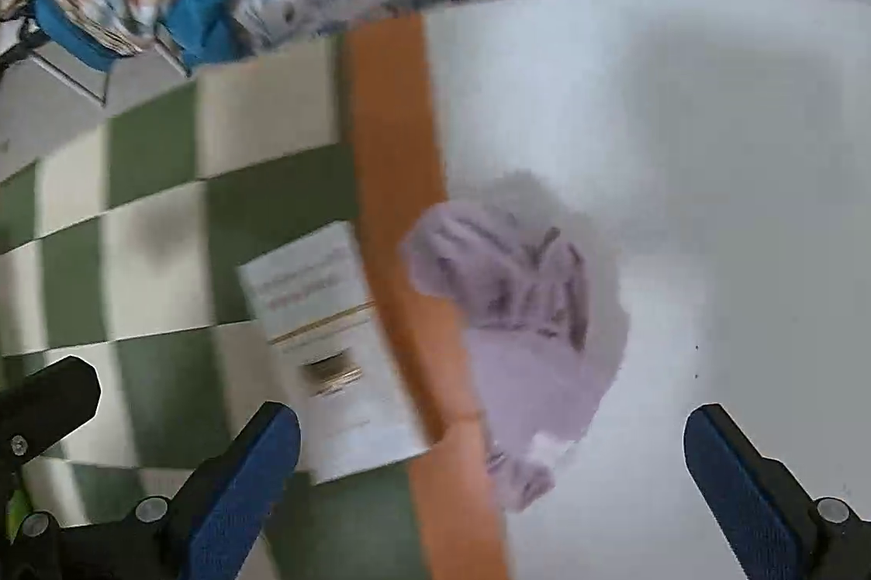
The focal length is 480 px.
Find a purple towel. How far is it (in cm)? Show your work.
Pixel: (517, 289)
Opposite edges: (470, 202), (569, 450)
Apparent span = √((569 - 470)² + (450 - 202)²) = 267 px
True span ≈ 9.8 cm
Depth = focal length × true span / apparent span = 480 × 9.8 / 267 = 17.6 cm
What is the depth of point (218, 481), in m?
0.073
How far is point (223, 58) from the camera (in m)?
0.699
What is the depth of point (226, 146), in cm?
20.7
